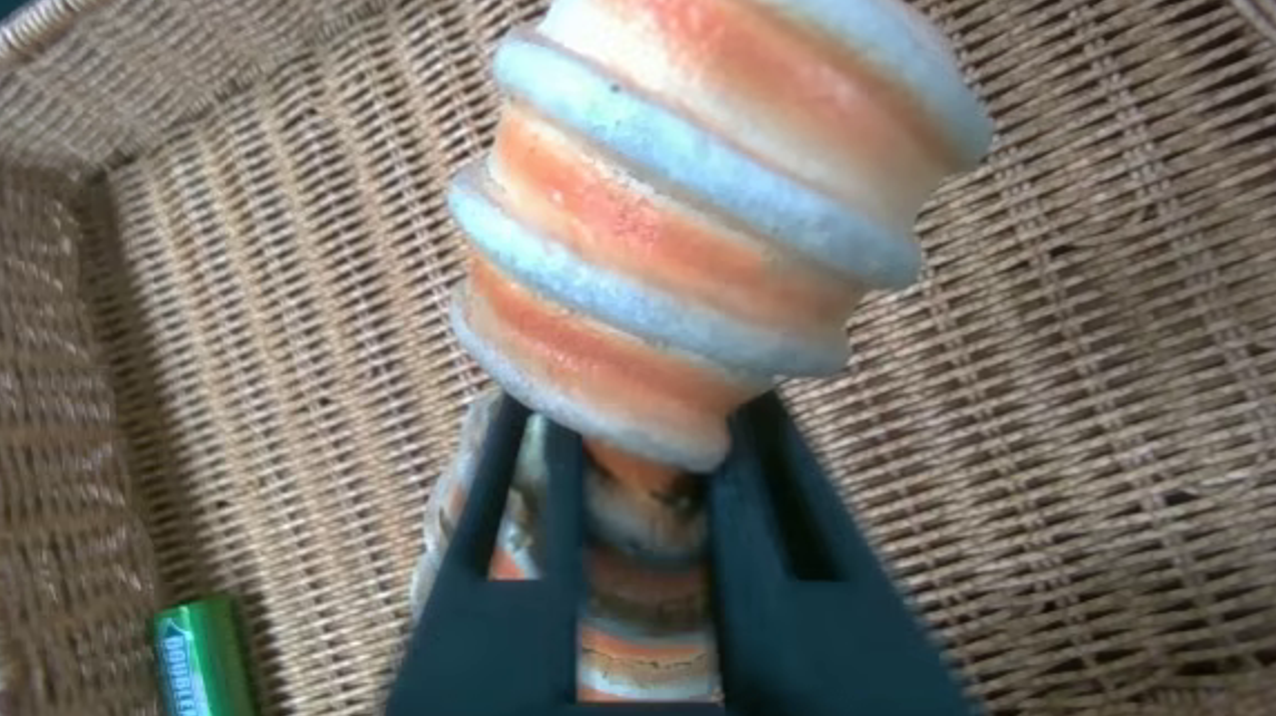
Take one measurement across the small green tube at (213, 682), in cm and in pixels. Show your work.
Real span ≈ 2.9 cm
Edges: (160, 692), (248, 676)
Span in pixels = √((248 - 160)² + (692 - 676)²) = 89 px
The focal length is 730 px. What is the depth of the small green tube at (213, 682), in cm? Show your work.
Depth = focal length · real span / span in pixels = 730 · 2.9 / 89 = 23.8 cm
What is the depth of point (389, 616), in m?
0.251
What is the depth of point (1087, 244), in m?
0.194
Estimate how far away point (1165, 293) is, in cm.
18.9
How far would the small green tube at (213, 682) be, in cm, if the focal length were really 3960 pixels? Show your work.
Depth = focal length · real span / span in pixels = 3960 · 2.9 / 89 = 129.0 cm
